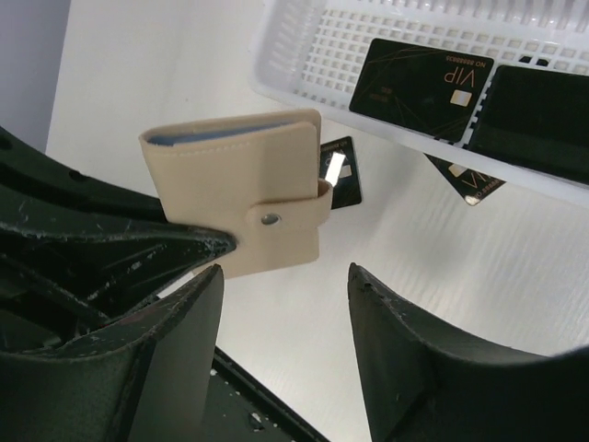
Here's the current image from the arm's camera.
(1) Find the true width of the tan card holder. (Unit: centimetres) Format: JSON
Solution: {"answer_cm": 8.3}
